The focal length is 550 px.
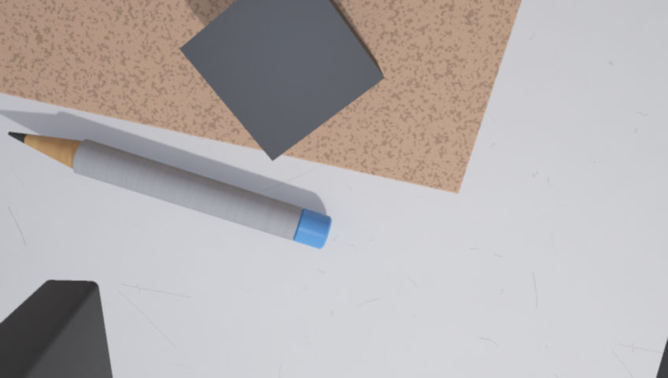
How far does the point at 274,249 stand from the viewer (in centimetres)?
27.2

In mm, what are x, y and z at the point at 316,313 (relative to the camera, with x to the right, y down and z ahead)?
(-9, 65, 284)

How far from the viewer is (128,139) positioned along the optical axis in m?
0.253

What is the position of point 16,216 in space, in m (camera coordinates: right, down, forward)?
(-0.155, 0.013, 0.267)

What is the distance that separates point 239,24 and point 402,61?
0.070 m

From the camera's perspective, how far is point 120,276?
278 mm

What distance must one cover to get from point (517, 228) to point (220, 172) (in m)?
0.145

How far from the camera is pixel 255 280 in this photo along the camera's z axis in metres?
0.278

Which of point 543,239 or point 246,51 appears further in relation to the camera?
point 543,239

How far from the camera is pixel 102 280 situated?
0.279 metres

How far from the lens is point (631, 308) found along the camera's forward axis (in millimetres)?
280

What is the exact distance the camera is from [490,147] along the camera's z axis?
25.2cm

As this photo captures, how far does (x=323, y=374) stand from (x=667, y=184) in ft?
0.644

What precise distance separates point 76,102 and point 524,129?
0.624 ft

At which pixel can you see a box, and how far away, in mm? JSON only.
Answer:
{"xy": [166, 91], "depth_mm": 212}

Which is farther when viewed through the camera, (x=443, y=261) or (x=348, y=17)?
(x=443, y=261)

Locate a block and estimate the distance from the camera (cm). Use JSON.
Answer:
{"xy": [283, 66], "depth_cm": 16.4}

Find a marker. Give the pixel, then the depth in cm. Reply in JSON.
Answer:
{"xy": [184, 188], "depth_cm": 24.4}

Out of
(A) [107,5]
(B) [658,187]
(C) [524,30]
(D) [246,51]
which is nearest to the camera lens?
(D) [246,51]

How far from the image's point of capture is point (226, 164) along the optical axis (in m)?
0.257
